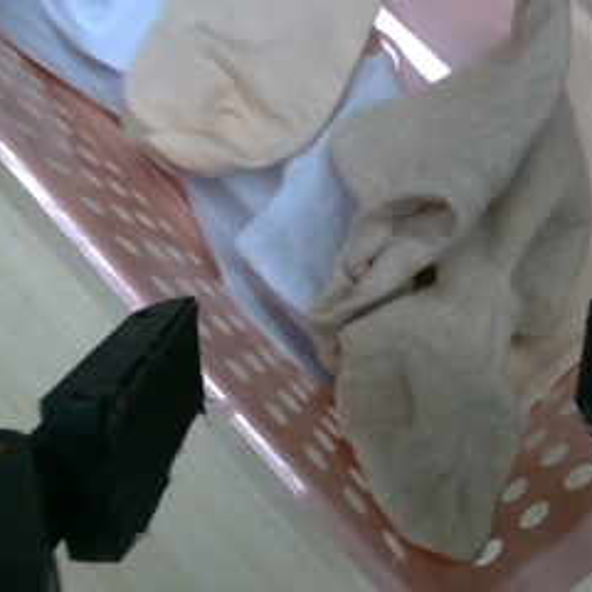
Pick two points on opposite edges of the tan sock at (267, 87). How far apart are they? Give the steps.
True size ≈ 8.0 cm
Edges: (127, 87), (344, 87)
Size in pixels = 344 − 127 = 217 px
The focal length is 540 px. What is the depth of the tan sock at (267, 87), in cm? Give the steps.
Distance from the camera = focal length × true size ÷ size in pixels = 540 × 8.0 ÷ 217 = 19.9 cm
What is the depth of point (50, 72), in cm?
21.5
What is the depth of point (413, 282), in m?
0.150
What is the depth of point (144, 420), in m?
0.072
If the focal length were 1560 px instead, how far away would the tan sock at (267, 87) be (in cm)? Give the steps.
Distance from the camera = focal length × true size ÷ size in pixels = 1560 × 8.0 ÷ 217 = 57.5 cm
